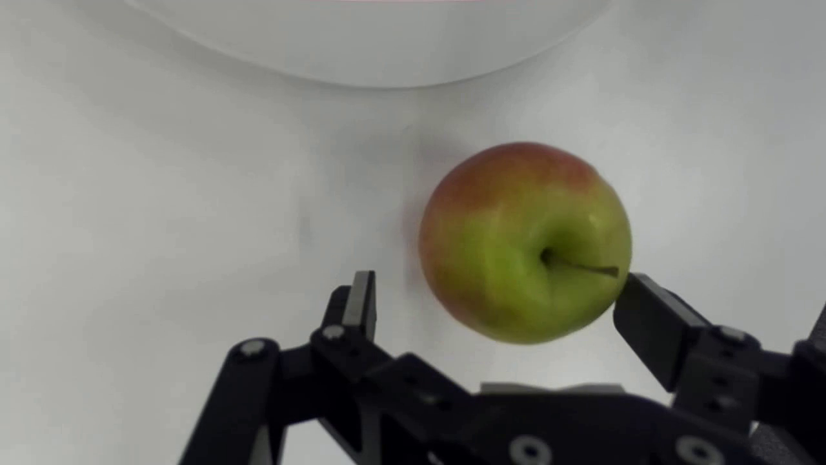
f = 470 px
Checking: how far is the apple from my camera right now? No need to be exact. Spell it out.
Fourteen centimetres
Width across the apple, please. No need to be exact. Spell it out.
Seven centimetres
